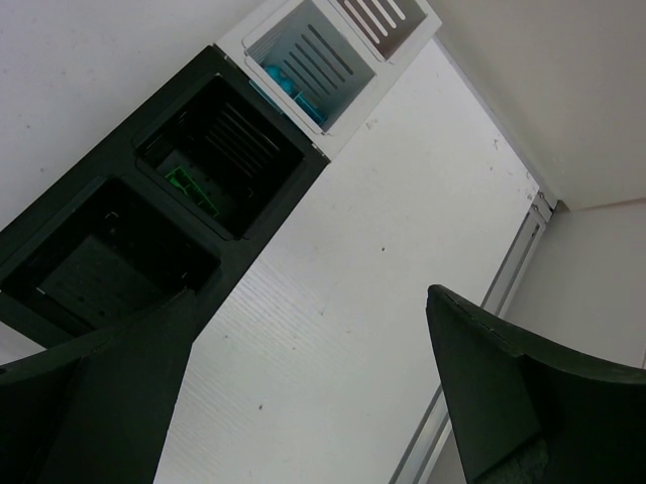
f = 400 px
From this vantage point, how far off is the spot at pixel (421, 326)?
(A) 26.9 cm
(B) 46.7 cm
B
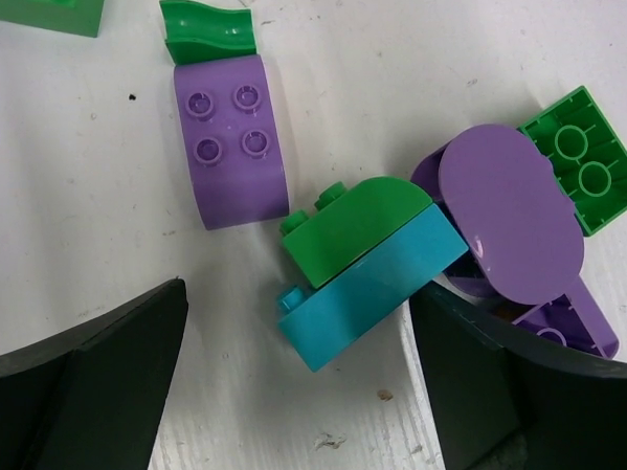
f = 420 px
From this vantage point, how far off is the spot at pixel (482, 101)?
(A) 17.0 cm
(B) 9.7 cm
A
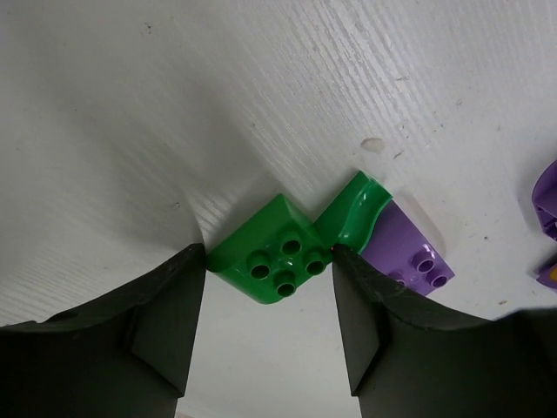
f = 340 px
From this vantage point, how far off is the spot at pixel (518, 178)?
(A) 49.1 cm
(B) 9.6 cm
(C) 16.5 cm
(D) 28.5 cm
C
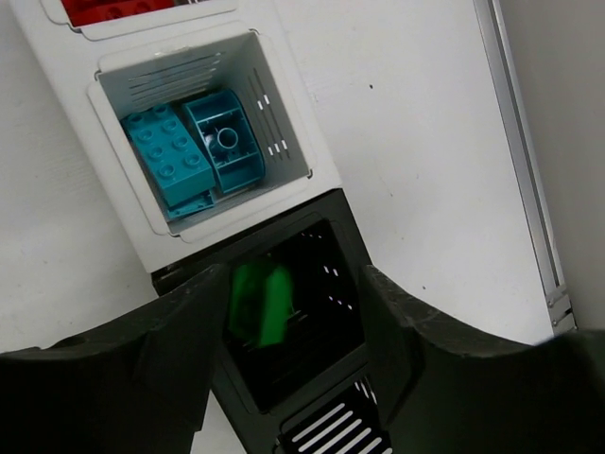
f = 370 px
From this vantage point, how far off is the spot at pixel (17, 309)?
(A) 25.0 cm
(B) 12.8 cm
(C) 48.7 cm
A
